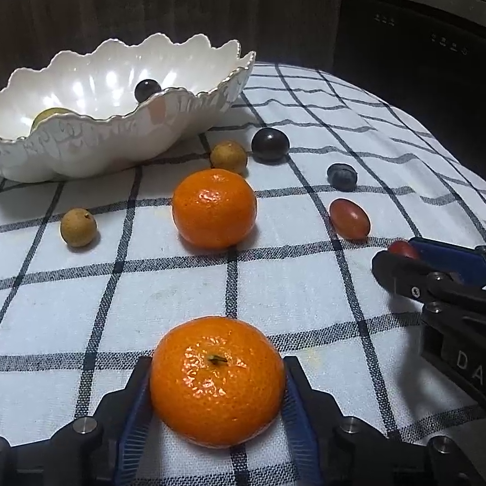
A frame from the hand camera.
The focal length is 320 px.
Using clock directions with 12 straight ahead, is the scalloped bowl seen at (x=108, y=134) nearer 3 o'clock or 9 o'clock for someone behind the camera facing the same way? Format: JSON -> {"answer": "9 o'clock"}
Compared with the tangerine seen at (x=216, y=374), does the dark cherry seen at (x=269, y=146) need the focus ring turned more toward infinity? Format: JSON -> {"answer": "yes"}
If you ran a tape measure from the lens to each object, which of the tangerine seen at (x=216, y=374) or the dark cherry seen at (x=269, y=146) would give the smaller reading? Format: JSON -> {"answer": "the tangerine"}
